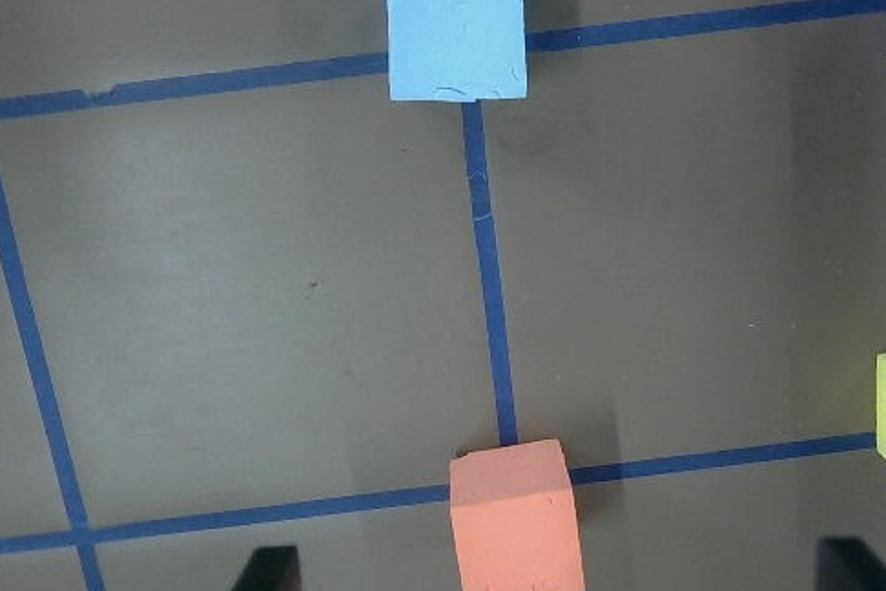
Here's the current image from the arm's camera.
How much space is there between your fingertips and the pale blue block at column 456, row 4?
Roughly 26.0 cm.
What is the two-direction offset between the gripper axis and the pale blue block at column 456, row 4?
Left: 2.7 cm, up: 14.1 cm.
